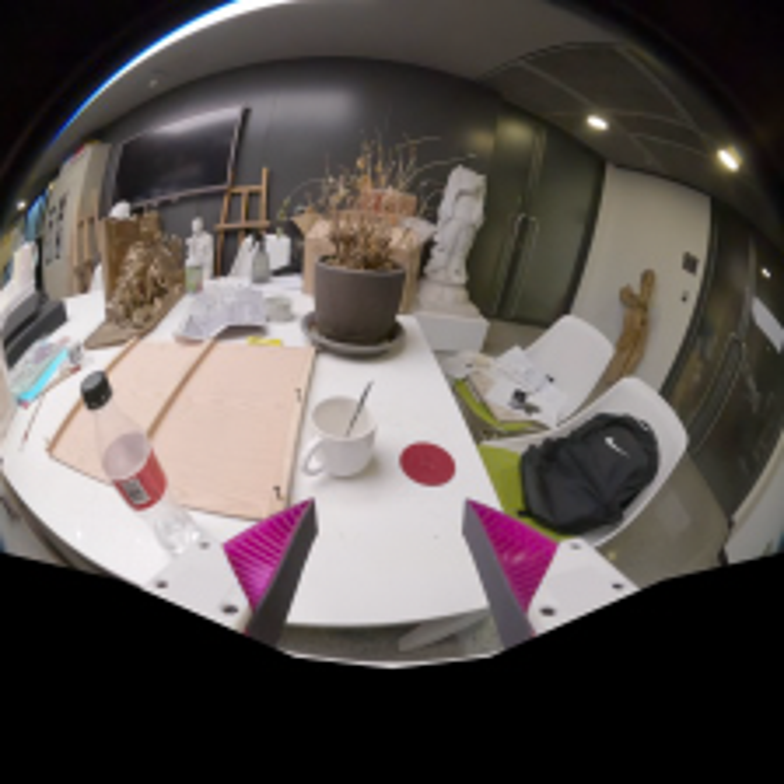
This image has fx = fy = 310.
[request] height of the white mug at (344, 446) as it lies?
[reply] Its top is 88 millimeters up.
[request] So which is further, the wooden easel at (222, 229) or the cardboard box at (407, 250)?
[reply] The wooden easel is the more distant one.
